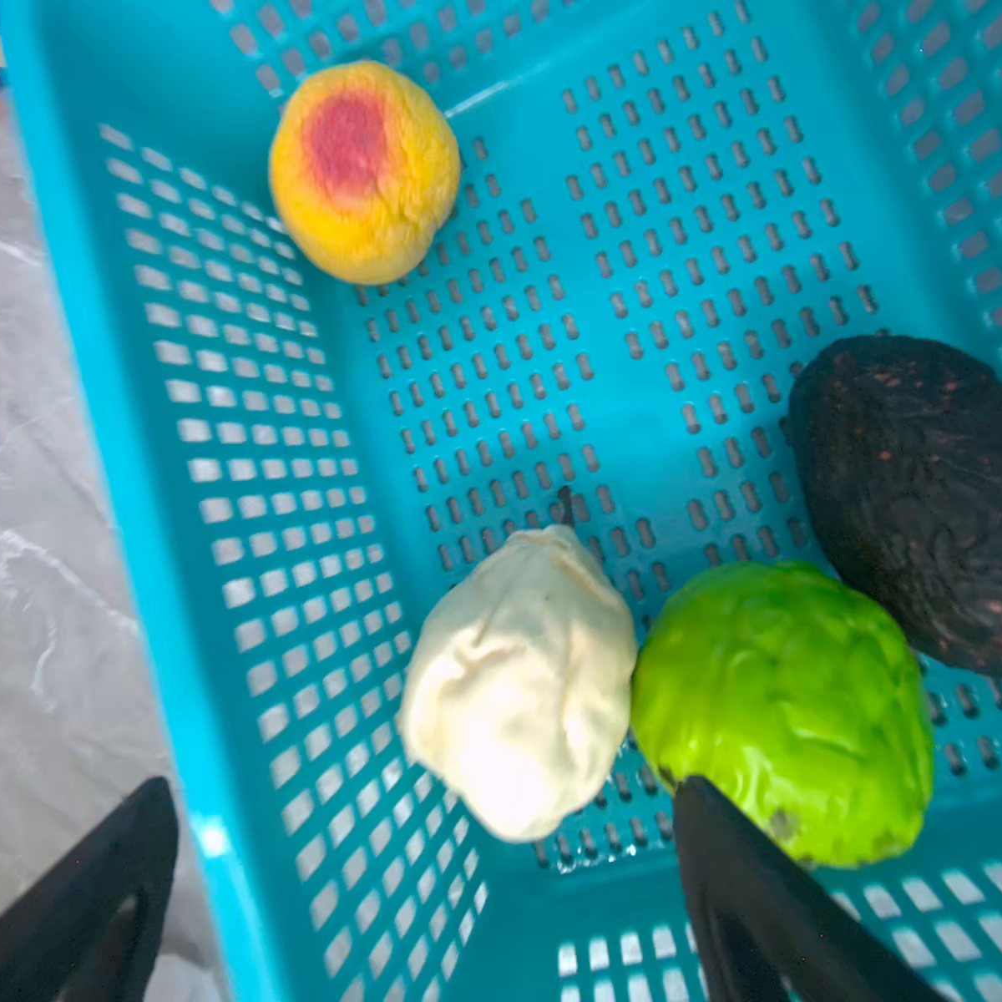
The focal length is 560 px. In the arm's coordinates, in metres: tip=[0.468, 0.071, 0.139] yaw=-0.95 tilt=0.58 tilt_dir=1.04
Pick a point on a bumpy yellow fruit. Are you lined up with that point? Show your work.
Bumpy yellow fruit: pixel (361, 151)
Going straight down, the gripper lands at: (484, 712)
Gap right in the image ~ -0.039 m
Gap up in the image ~ 0.153 m
Image right, in the arm's axes = (cos(yaw), sin(yaw)) = (cos(-0.95), sin(-0.95)) = (0.582, -0.813)
Image up, in the arm's axes = (-sin(yaw), cos(yaw)) = (0.813, 0.582)
Move = gap right * image right + gap up * image up = -0.039 * (0.582, -0.813) + 0.153 * (0.813, 0.582) = (0.102, 0.121) m
Target = tip + move = (0.468, 0.071) + (0.102, 0.121) = (0.570, 0.192) m
Length of the move = sqrt(0.102**2 + 0.121**2) = 0.158 m
Lined up (within 0.02 m)? 0.158 >= 0.02, so no
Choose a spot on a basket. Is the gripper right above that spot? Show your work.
Basket: pixel (751, 179)
Going straight down, the gripper lands at: (484, 712)
Gap right in the image ~ 0.083 m
Gap up in the image ~ 0.159 m
Image right, in the arm's axes = (cos(yaw), sin(yaw)) = (cos(-0.95), sin(-0.95)) = (0.582, -0.813)
Image up, in the arm's axes = (-sin(yaw), cos(yaw)) = (0.813, 0.582)
Move = gap right * image right + gap up * image up = 0.083 * (0.582, -0.813) + 0.159 * (0.813, 0.582) = (0.178, 0.025) m
Target = tip + move = (0.468, 0.071) + (0.178, 0.025) = (0.646, 0.096) m
Length of the move = sqrt(0.178**2 + 0.025**2) = 0.180 m
Lined up (within 0.02 m)? 0.180 >= 0.02, so no
